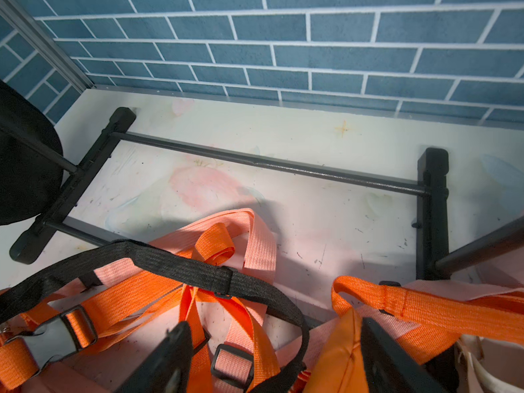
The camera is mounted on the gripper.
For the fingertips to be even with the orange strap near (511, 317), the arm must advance six centimetres.
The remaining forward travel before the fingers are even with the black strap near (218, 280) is twelve centimetres.
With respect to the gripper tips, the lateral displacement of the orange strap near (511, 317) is twenty centimetres right.
